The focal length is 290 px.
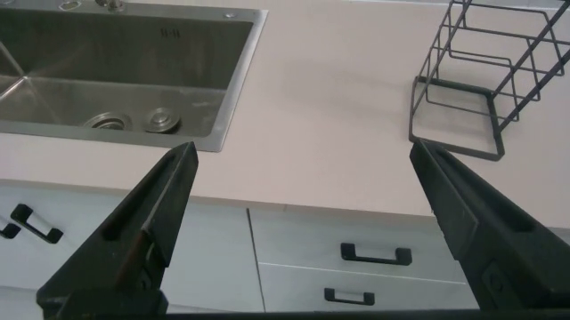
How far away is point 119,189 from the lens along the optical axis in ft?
1.196
